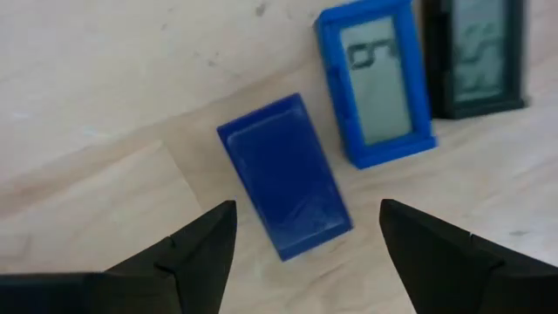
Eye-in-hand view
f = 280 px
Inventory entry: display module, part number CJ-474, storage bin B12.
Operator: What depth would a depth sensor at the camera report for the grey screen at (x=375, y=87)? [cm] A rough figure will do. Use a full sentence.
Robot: In this image, the depth of the grey screen at (x=375, y=87) is roughly 12 centimeters.
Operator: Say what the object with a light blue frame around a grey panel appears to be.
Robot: It appears to be a small digital display module.
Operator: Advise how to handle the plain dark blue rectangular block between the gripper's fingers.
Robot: Grip its sides gently.
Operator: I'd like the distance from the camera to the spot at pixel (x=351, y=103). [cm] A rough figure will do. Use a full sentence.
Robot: Seen from the camera, the spot at pixel (x=351, y=103) lies at a depth of 12 centimeters.
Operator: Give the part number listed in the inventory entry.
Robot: Part number CJ-474
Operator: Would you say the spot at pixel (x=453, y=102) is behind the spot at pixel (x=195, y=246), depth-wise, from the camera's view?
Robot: Yep
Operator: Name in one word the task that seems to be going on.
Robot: Grasping
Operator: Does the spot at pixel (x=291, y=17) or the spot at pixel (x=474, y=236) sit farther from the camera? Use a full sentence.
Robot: Between the spot at pixel (x=291, y=17) and the spot at pixel (x=474, y=236), the object deeper in the scene is the spot at pixel (x=291, y=17).
